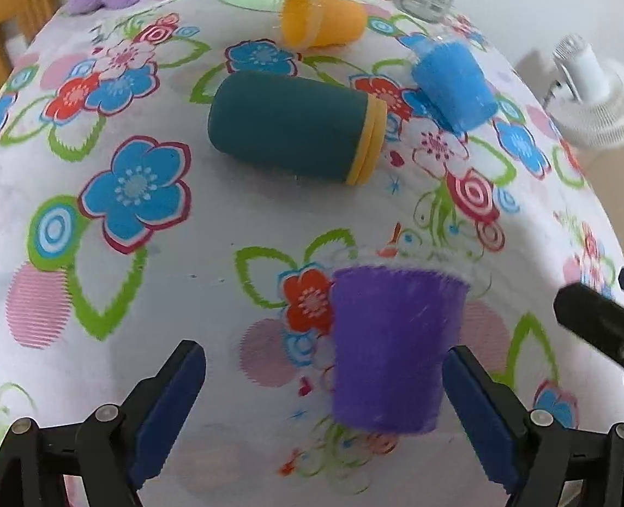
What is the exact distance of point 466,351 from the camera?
10.4 cm

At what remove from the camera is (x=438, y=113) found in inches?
11.55

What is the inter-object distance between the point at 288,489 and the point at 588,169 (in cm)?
146.9

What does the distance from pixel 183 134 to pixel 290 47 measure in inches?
6.36

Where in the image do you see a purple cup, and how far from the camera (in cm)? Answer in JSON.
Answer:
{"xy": [391, 347], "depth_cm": 13.5}

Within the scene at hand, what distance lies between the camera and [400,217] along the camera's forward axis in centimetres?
23.0

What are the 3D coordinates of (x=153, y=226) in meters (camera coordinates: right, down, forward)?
(-0.100, -0.017, 0.196)

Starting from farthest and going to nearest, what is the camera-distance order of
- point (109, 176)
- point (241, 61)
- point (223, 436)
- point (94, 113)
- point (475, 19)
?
point (475, 19)
point (241, 61)
point (94, 113)
point (109, 176)
point (223, 436)

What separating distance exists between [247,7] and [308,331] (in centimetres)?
39.1

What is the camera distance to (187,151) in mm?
224

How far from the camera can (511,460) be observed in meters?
0.06

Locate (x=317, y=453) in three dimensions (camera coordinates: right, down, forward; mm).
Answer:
(2, 108, 157)

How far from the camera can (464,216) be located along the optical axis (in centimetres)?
24.2

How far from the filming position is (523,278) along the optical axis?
228 mm

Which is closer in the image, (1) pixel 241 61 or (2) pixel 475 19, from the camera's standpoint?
(1) pixel 241 61

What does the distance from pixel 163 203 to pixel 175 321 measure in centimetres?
7.9

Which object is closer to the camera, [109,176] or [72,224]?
[72,224]

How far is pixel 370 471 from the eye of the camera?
0.16 m
